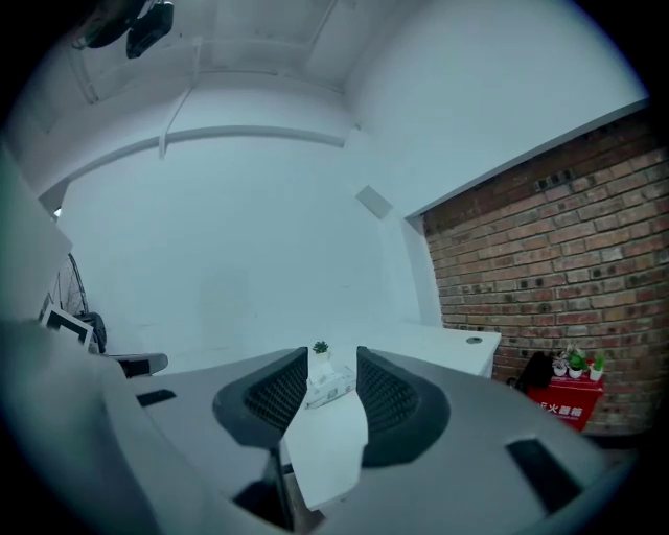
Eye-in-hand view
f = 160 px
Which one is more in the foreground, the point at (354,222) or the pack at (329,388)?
the pack at (329,388)
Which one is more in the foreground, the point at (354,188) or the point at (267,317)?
the point at (267,317)
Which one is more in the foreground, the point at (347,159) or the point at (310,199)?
the point at (310,199)
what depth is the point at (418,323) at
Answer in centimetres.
82.9 centimetres
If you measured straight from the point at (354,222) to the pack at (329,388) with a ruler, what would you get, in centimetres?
84.1 centimetres
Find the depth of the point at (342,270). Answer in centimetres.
84.1 centimetres
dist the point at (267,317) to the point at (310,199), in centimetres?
65.7 centimetres
